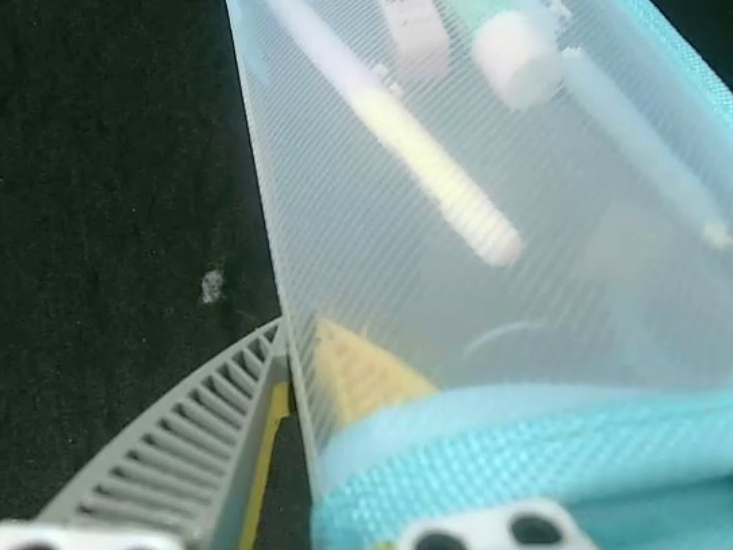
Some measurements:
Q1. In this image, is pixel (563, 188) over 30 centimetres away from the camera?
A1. Nope

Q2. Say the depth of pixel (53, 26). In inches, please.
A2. 8.7 inches

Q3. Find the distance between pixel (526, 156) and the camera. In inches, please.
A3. 7.1 inches

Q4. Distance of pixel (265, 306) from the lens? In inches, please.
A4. 8.6 inches

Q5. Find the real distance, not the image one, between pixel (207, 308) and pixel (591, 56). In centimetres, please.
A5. 15.2 centimetres

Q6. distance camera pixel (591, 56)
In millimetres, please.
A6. 187 millimetres

